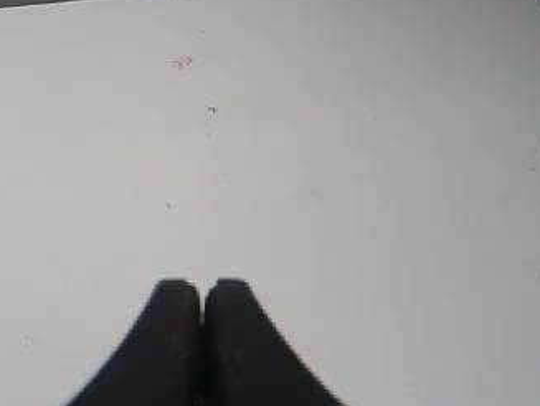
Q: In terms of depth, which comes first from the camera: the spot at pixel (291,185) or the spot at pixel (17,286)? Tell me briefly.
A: The spot at pixel (17,286), it seems.
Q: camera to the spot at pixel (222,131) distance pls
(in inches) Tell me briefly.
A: Its depth is about 19.3 inches.
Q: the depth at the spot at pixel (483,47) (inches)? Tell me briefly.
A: The depth is 22.4 inches.
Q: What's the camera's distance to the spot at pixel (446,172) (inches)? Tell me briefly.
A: 17.9 inches.
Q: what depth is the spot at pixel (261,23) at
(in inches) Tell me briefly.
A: Somewhere near 24.1 inches.
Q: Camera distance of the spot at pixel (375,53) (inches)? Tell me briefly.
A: The spot at pixel (375,53) sits about 22.3 inches away.
